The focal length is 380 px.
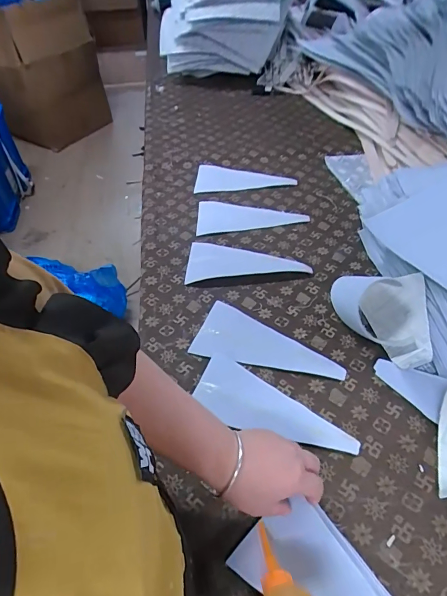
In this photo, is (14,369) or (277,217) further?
(277,217)

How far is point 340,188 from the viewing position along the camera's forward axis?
2.776ft

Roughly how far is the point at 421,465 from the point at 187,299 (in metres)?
0.41

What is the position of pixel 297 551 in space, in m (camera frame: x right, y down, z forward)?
(0.079, 0.269, 0.408)

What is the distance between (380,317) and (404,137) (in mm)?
494

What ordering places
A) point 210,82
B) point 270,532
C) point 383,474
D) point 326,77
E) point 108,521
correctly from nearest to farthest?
point 108,521 < point 270,532 < point 383,474 < point 326,77 < point 210,82

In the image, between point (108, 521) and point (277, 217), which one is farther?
point (277, 217)

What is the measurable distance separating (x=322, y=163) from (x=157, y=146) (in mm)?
406

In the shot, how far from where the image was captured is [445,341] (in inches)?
22.19

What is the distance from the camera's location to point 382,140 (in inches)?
34.40

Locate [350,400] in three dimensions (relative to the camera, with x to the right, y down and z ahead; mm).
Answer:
(178, 144, 538)

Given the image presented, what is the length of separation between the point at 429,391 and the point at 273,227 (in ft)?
1.34

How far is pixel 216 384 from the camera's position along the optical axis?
1.823 ft

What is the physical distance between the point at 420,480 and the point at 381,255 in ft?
1.26

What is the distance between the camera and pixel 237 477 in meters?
0.37

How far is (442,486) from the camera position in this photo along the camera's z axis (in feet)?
1.49

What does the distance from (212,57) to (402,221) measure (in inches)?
32.44

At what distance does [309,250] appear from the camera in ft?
2.42

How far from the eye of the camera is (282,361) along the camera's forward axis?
0.57 meters

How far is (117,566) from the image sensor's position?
0.535ft

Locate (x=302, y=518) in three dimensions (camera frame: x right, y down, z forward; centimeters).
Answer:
(8.6, 24.2, 42.2)

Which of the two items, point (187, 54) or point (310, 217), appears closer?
point (310, 217)

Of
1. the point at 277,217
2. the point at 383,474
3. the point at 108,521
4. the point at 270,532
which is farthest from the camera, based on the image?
the point at 277,217
